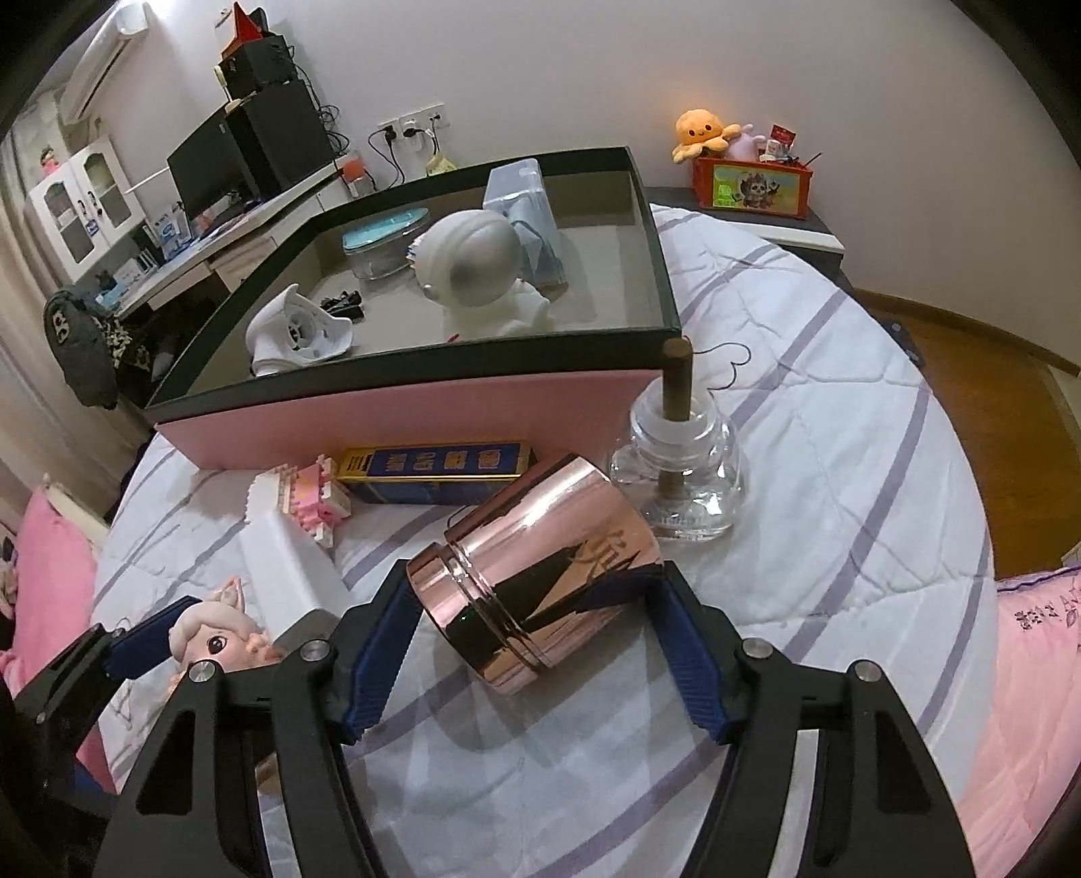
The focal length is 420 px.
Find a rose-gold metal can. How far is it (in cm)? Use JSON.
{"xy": [542, 565], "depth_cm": 8.8}
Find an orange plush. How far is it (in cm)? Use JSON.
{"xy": [700, 129], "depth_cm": 75.6}
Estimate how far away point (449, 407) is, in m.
0.133
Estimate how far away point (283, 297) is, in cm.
17.6
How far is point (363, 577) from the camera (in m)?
0.144
